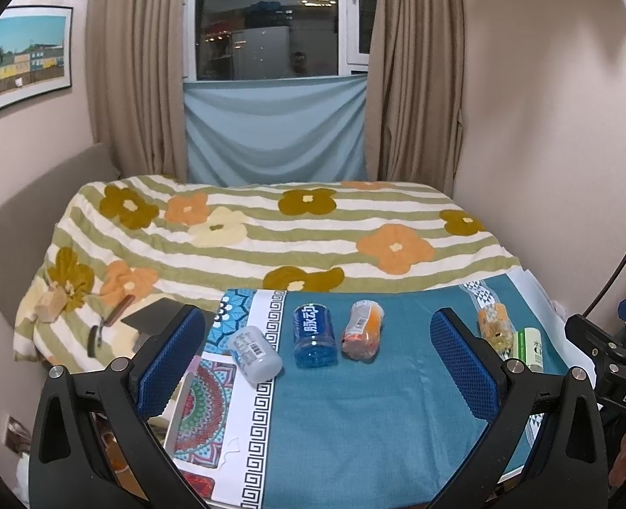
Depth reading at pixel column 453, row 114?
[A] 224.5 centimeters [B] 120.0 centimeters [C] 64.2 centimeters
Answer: [B] 120.0 centimeters
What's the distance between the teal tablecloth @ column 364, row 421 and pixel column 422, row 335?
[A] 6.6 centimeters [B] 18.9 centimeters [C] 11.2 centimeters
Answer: [B] 18.9 centimeters
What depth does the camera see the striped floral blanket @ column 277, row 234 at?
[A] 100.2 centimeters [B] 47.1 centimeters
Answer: [A] 100.2 centimeters
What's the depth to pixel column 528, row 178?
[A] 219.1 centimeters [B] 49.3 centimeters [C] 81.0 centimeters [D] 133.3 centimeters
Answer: [C] 81.0 centimeters
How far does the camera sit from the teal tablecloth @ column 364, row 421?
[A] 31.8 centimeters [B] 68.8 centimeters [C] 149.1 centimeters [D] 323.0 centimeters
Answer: [A] 31.8 centimeters
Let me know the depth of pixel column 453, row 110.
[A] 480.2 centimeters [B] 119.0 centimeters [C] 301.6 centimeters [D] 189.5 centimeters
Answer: [B] 119.0 centimeters
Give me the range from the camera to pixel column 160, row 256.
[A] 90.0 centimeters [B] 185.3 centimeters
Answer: [A] 90.0 centimeters
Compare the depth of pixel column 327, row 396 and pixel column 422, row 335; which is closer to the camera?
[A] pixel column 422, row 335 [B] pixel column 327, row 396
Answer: [B] pixel column 327, row 396
